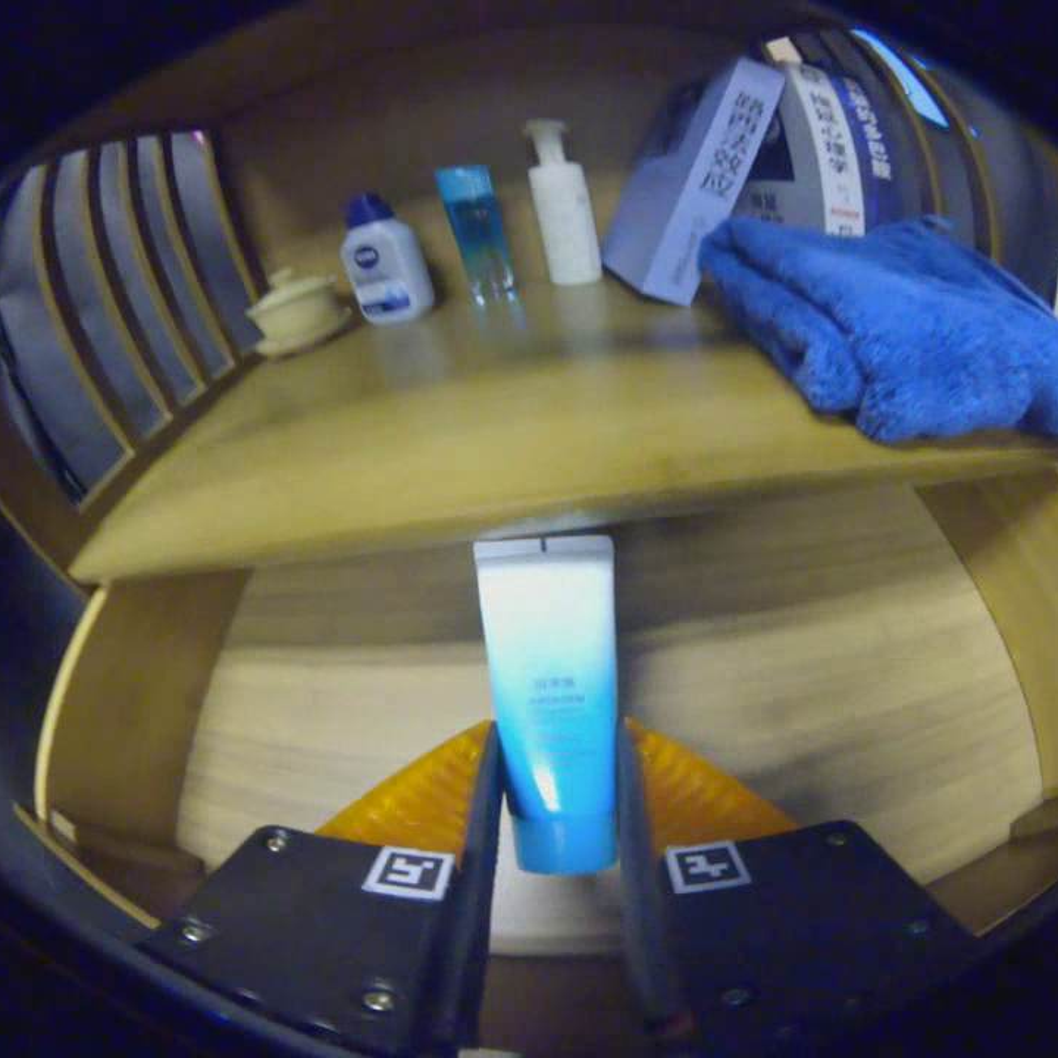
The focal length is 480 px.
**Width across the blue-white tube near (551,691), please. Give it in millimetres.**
About 38 mm.

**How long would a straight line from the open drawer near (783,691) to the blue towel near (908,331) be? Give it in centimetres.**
About 19 cm.

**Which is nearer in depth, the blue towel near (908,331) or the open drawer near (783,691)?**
The blue towel.

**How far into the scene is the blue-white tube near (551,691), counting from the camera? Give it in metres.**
About 0.14 m.

